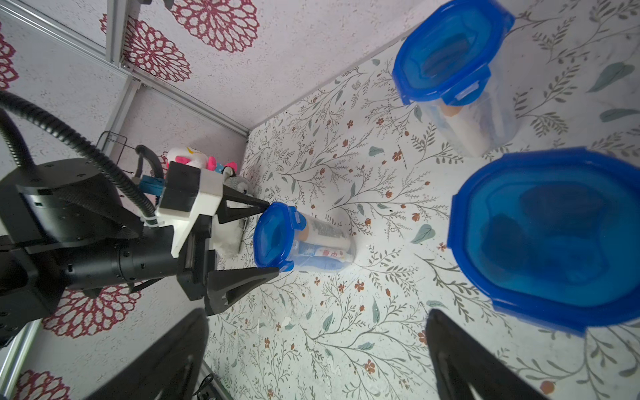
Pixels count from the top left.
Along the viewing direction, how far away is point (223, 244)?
24.9 in.

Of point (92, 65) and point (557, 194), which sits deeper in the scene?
Point (92, 65).

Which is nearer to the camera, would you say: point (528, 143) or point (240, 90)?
Point (528, 143).

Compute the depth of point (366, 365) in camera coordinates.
12.2 in.

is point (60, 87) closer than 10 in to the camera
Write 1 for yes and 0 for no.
0

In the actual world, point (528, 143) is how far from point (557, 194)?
6.6 in.

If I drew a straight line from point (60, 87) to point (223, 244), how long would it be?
22.7 in.

